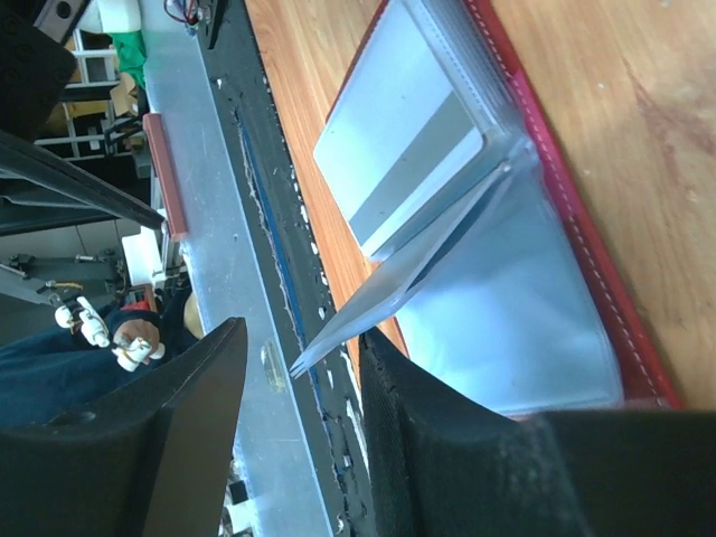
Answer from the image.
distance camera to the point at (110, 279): 39.4 in.
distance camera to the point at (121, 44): 32.4 in.
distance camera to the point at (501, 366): 5.9 in.
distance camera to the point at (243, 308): 19.2 in.
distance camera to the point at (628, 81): 4.4 in.
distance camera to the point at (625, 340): 4.8 in.
